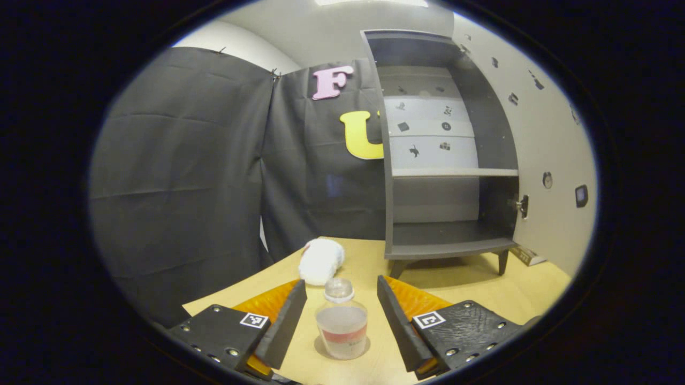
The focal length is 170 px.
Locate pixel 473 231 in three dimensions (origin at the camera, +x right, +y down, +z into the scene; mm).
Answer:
(420, 129, 415)

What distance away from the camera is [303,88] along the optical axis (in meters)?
0.996

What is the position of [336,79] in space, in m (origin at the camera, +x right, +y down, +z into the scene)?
(-0.035, -0.927, 0.943)

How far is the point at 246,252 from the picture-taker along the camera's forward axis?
845 mm

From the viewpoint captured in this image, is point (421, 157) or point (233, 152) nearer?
point (421, 157)

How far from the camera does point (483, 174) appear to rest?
288mm

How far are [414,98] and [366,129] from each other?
0.336 metres

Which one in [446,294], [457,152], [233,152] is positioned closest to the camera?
[446,294]

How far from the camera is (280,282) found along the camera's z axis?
0.452 meters

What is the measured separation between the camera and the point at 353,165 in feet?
2.845

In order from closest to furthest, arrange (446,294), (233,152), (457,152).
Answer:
1. (446,294)
2. (457,152)
3. (233,152)

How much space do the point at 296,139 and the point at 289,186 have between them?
327mm

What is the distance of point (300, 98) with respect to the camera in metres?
0.995

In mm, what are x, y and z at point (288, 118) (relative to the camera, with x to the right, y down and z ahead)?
(-360, -583, 1004)

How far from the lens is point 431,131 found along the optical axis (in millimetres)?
573

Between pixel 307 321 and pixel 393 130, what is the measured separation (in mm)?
758

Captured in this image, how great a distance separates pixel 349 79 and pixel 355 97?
0.212m

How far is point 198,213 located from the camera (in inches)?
24.34

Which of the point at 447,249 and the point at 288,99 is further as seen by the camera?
the point at 288,99

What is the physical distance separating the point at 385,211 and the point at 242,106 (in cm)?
113.9

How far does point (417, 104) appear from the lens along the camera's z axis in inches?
22.81

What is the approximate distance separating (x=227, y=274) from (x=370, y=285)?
2.595ft

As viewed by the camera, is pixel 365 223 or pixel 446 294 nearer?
pixel 446 294
